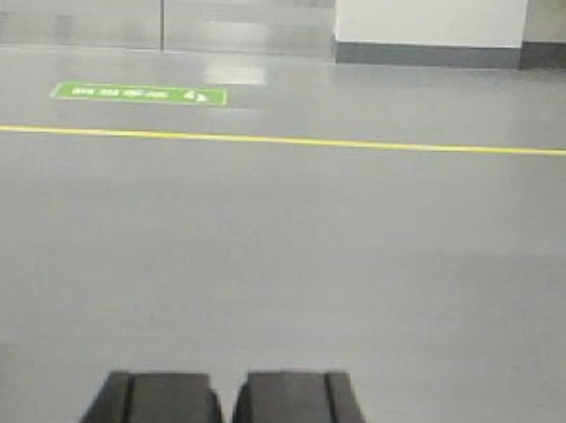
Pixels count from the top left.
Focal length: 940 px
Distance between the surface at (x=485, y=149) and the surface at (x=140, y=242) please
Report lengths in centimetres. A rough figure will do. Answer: ~154 cm
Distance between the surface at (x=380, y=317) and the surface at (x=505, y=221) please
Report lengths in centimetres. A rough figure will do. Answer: ~79 cm
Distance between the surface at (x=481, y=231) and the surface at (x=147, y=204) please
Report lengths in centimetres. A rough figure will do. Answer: ~97 cm
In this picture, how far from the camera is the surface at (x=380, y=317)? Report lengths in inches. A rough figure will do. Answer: ~86 in
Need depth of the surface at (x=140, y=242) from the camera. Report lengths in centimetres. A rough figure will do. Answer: ~249 cm
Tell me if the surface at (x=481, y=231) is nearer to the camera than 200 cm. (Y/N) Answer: N
